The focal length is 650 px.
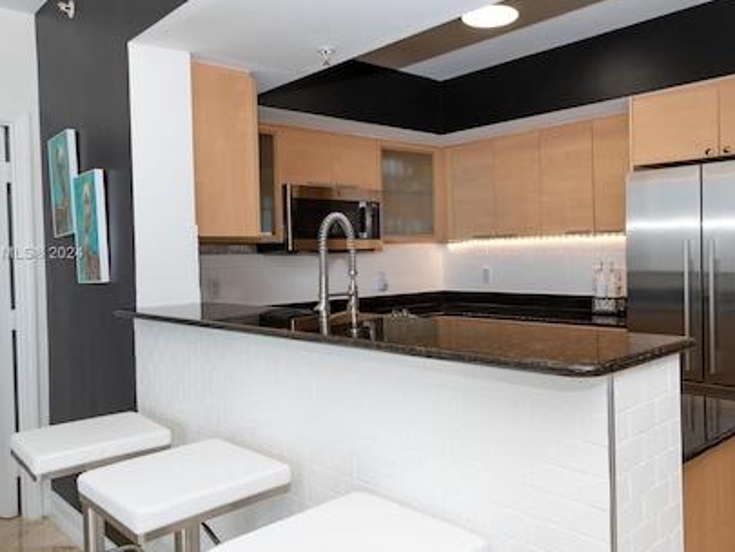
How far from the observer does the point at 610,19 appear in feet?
11.3

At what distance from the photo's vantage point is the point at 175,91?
2695mm

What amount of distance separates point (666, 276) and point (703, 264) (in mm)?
202

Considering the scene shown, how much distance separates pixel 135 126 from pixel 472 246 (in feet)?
10.1

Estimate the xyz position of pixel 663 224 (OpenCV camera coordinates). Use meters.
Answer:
(1.55, -0.27, 3.24)

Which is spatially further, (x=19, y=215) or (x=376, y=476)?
(x=19, y=215)

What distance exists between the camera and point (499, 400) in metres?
1.34

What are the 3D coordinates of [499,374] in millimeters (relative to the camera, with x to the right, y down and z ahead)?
(278, 205, 1334)

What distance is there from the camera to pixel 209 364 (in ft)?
7.60

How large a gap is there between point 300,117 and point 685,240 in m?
2.33

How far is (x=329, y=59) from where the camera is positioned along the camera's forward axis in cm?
275

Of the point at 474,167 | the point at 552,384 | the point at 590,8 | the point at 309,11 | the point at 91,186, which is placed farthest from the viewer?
the point at 474,167

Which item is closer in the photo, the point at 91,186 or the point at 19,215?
the point at 91,186

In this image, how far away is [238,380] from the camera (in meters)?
2.18

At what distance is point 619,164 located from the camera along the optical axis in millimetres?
3745

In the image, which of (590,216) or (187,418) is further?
(590,216)

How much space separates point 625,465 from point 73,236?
2912mm

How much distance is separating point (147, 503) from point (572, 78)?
339 centimetres

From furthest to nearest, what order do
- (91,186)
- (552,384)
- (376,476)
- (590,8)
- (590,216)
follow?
(590,216)
(590,8)
(91,186)
(376,476)
(552,384)

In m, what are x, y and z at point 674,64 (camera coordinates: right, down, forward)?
(1.66, -1.14, 3.31)

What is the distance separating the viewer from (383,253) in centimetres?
487

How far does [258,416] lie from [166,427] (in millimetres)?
526

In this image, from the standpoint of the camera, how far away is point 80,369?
3.22 metres
